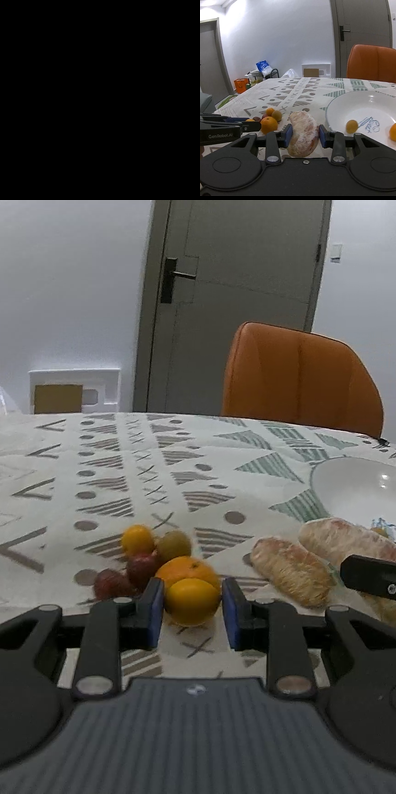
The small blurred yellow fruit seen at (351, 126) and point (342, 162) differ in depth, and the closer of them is point (342, 162).
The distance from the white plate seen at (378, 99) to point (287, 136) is 259mm.
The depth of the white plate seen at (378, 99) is 237mm.
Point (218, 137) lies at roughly 98mm from the camera.
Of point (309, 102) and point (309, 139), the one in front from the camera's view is point (309, 139).
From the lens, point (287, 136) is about 99mm away.
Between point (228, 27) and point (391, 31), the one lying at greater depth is point (228, 27).
